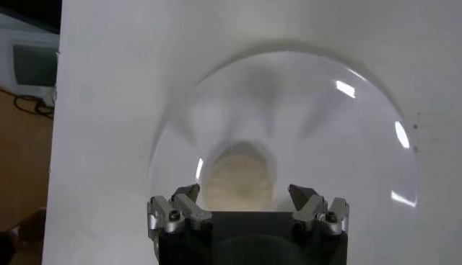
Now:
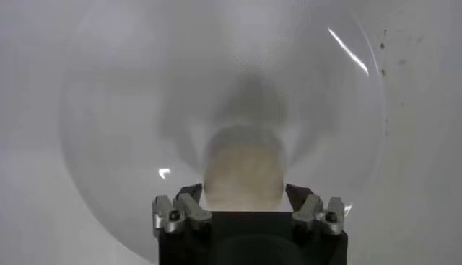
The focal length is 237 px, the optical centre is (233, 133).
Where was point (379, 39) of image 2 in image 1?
[412, 120]
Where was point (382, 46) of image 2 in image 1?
[415, 126]
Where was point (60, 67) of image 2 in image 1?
[146, 145]
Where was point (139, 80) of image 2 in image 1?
[210, 157]
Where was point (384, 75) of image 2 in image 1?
[416, 150]
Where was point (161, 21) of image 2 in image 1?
[230, 111]
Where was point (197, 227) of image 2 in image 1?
on the gripper
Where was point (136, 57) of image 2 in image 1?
[208, 139]
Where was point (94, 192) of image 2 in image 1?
hidden
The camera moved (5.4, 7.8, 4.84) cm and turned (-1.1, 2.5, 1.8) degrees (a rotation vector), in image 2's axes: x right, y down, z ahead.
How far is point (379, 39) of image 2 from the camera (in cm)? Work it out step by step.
In image 1: (412, 120)
Lens distortion: small
With the camera's turn undone = (412, 120) rotated by (1.1, -2.5, -1.8) degrees = (396, 111)
Disparity in y = 111 - 39 = 72 px
Pixels from centre = 111 - 133 = -22 px
Depth = (focal length · move down - pixels from centre · move ahead) / disparity = (237 · 7.8 - (-22) · 4.84) / 72 = (1848.6 - (-106.48)) / 72 = 1955.08 / 72 = 27.2 cm
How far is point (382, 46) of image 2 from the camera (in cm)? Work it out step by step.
In image 1: (415, 126)
Lens distortion: small
With the camera's turn undone = (415, 126) rotated by (1.1, -2.5, -1.8) degrees = (399, 116)
Disparity in y = 116 - 46 = 70 px
Pixels from centre = 116 - 133 = -17 px
Depth = (focal length · move down - pixels from centre · move ahead) / disparity = (237 · 7.8 - (-17) · 4.84) / 70 = (1848.6 - (-82.28)) / 70 = 1930.88 / 70 = 27.6 cm
